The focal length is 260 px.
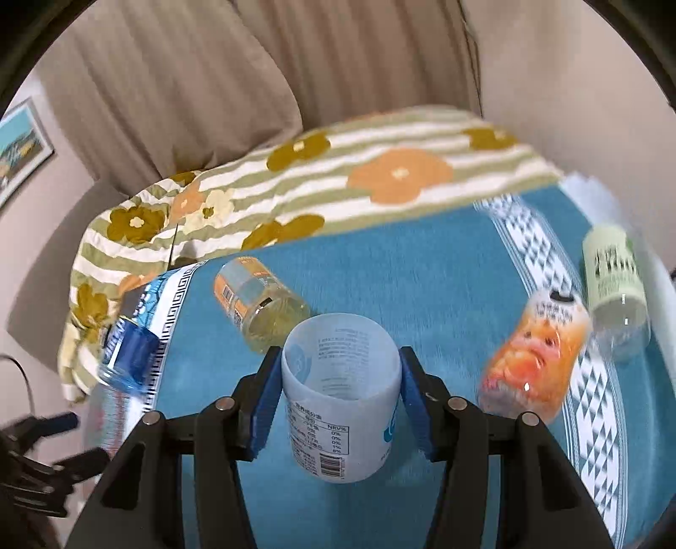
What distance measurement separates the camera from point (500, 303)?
0.613ft

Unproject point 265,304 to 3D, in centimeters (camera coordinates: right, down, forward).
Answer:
(-5.2, 1.2, 17.9)

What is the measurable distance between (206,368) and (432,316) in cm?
22.1

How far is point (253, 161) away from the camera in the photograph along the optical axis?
93.3 centimetres

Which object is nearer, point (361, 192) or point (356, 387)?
point (356, 387)

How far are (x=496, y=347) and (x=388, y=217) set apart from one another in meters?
0.439

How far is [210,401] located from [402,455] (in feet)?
0.581

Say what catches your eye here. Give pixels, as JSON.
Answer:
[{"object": "white cup", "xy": [341, 397]}]

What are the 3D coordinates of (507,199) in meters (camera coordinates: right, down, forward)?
(0.214, -0.112, 0.265)

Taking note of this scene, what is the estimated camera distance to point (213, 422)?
64mm

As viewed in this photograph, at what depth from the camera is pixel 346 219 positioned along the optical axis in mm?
591

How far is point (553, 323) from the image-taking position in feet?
0.373

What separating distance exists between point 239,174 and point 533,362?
107.8cm

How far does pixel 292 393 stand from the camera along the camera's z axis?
9.7 cm

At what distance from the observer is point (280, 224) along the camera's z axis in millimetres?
660

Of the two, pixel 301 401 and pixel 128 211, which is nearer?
pixel 301 401

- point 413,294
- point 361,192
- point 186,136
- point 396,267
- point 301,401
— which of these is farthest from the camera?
point 186,136

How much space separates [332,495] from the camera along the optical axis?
139 mm
